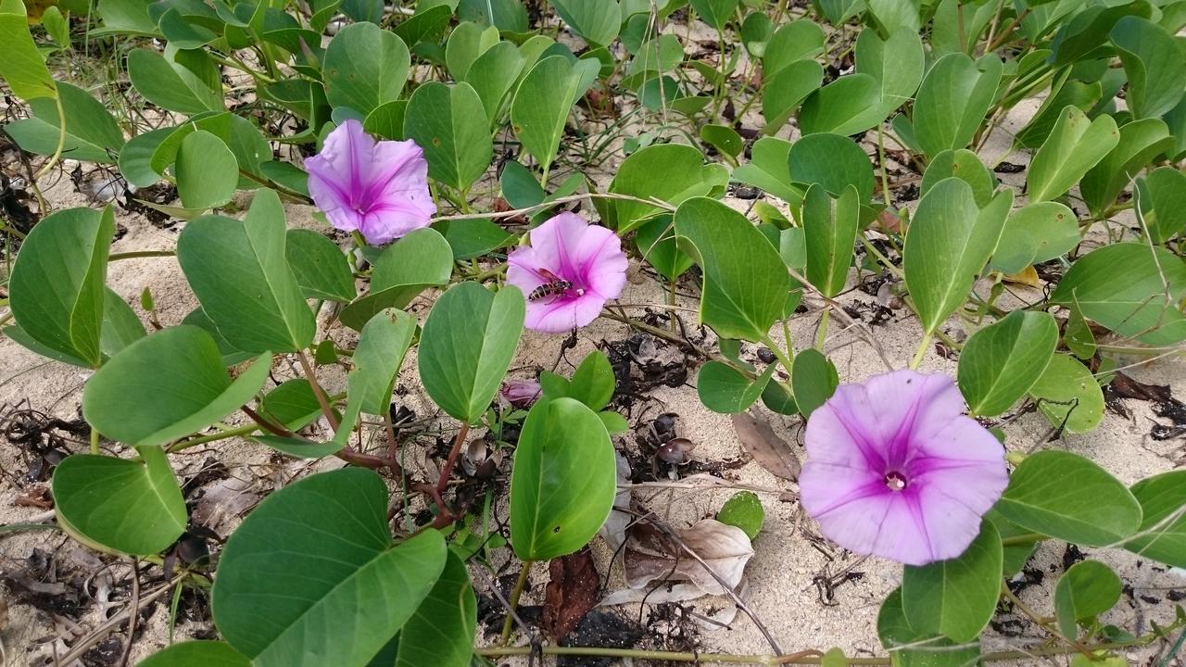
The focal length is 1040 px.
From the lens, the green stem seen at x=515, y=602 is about 0.377 m away.
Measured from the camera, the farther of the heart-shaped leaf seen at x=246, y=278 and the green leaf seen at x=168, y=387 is the heart-shaped leaf.
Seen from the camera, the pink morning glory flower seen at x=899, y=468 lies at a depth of 0.346 m.
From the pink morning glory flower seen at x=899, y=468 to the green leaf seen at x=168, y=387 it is 0.234 m.
